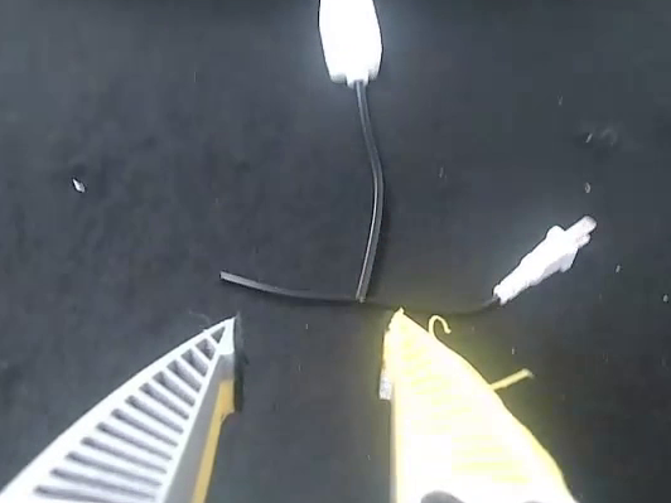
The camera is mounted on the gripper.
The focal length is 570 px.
**Note to self: check how much farther the spot at (x=10, y=28) is from the camera than the spot at (x=462, y=474). A rough figure will do.**
222 millimetres

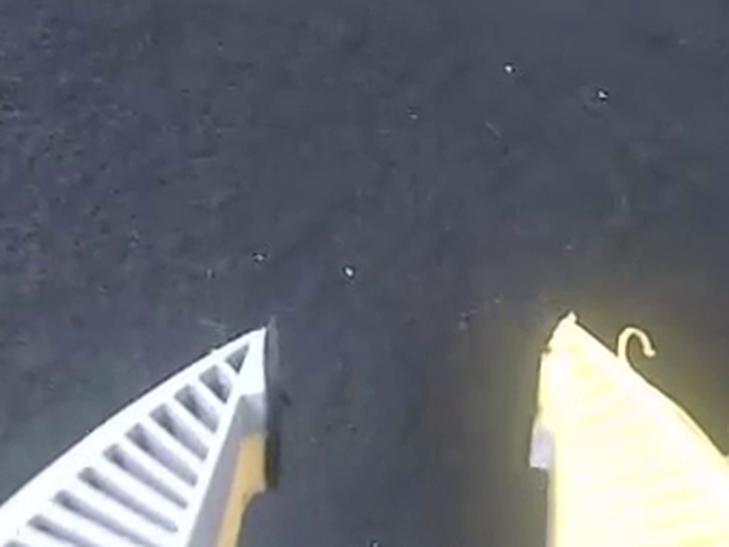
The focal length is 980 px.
**Note to self: check how much farther the spot at (x=40, y=260) is from the camera than the spot at (x=139, y=472). A rough figure will do.**
108 millimetres

